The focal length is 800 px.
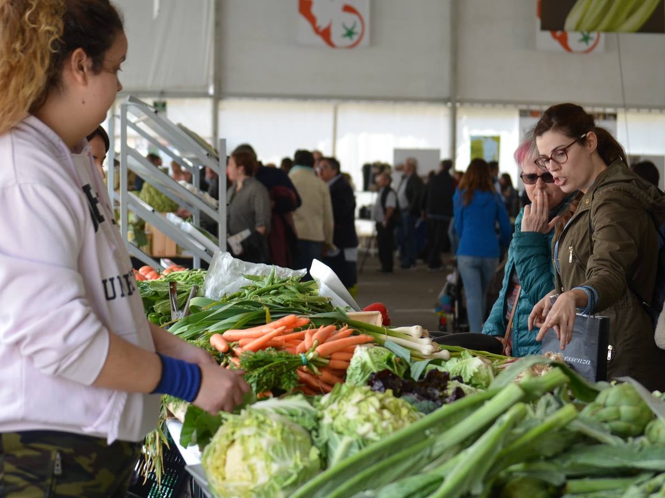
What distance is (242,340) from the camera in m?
2.51

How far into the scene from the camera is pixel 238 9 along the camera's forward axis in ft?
48.0

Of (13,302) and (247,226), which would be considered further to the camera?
(247,226)

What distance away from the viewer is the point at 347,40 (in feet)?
48.4

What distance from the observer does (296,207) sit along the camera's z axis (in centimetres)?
775

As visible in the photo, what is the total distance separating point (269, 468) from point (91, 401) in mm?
333

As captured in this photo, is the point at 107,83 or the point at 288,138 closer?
the point at 107,83

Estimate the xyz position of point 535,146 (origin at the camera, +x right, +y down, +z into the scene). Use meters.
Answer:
(0.81, -0.41, 3.18)

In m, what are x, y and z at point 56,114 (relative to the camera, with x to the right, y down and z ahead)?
(-0.49, -0.24, 1.42)

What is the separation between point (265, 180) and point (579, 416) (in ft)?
21.4

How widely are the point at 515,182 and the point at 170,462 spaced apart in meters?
14.6

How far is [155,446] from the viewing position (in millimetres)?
2503

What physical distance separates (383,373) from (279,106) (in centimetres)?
1357

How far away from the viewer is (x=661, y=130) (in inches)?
625

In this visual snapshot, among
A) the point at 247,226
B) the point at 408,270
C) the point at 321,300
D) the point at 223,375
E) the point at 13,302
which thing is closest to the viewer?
the point at 13,302

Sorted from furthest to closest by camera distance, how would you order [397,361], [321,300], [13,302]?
1. [321,300]
2. [397,361]
3. [13,302]

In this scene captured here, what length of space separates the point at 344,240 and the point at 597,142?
6.39 metres

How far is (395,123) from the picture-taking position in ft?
51.0

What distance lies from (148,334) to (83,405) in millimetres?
199

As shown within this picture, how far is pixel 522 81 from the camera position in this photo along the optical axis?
605 inches

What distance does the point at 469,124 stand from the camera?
51.2 ft

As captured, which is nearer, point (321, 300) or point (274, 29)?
point (321, 300)

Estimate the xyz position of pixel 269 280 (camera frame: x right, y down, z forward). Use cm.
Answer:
(-26, 13, 327)
